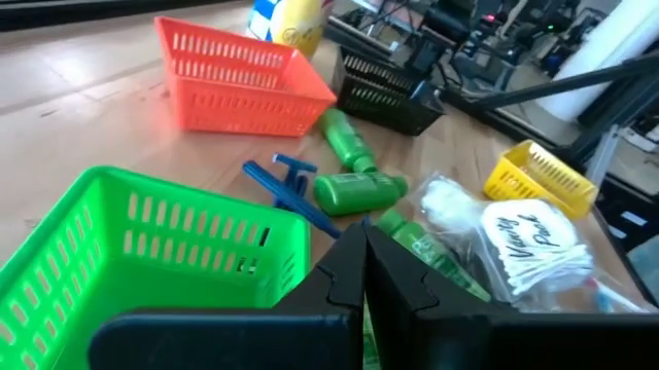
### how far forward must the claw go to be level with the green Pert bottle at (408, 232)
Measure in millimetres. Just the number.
140

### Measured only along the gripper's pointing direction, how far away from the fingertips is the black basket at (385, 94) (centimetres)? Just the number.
34.9

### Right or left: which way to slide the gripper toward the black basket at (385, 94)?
right

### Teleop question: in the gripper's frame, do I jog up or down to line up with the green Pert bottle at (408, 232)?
down

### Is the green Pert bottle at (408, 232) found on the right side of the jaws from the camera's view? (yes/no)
Yes.

